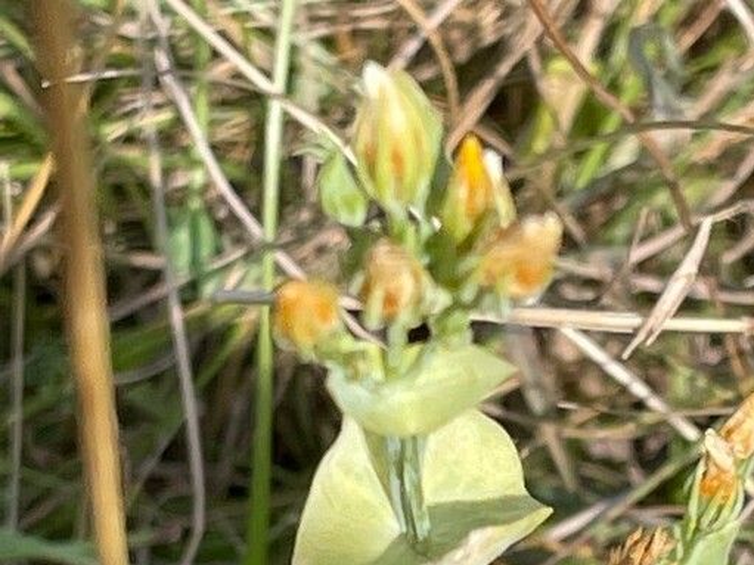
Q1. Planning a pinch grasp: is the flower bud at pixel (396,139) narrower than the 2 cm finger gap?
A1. Yes

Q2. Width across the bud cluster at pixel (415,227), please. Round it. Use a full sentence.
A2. The span of the bud cluster at pixel (415,227) from edge to edge is 2 cm.

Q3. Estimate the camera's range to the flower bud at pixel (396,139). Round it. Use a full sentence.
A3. From the lens, the flower bud at pixel (396,139) is about 18 cm away.

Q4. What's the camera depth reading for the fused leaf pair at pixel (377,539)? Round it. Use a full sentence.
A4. The fused leaf pair at pixel (377,539) lies at roughly 20 cm from the camera.

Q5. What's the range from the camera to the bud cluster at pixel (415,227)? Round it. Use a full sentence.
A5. The bud cluster at pixel (415,227) has a depth from the camera of 18 cm.

